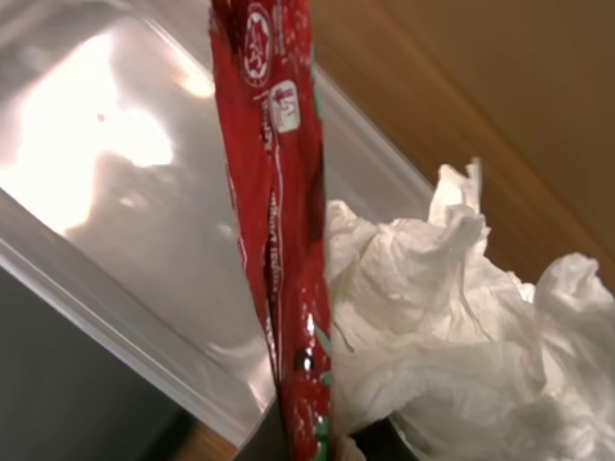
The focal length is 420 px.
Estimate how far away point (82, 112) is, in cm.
29.9
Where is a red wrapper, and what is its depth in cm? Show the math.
Position in the image: (259, 30)
Edge pixels: (240, 233), (323, 223)
Size in pixels = sqrt((323 - 240)**2 + (233 - 223)**2) = 84 px
True size ~ 1.6 cm
Depth = focal length * true size / size in pixels = 420 * 1.6 / 84 = 8.0 cm
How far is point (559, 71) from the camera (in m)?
0.327
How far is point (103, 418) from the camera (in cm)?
28.5
